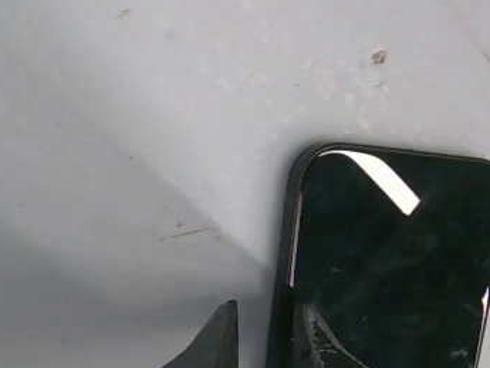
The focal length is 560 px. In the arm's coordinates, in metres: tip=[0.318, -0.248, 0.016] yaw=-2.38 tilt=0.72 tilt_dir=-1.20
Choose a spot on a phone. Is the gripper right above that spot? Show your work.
Phone: at (389, 232)
Where the gripper would land: (258, 311)
Offset right in the picture ≈ 0.037 m
Offset up in the picture ≈ 0.021 m
Picture right, in the arm's axes = (cos(yaw), sin(yaw)) = (cos(-2.38), sin(-2.38)) = (-0.724, -0.690)
Picture up, in the arm's axes = (-sin(yaw), cos(yaw)) = (0.690, -0.724)
Move = offset right * picture right + offset up * picture up = 0.037 * (-0.724, -0.690) + 0.021 * (0.690, -0.724) = (-0.012, -0.041) m
New position = tip + move = (0.318, -0.248) + (-0.012, -0.041) = (0.306, -0.289) m
Distance to move = sqrt((-0.012)^2 + (-0.041)^2) = 0.043 m
Lined up (within 0.02 m)? 0.043 >= 0.02, so no
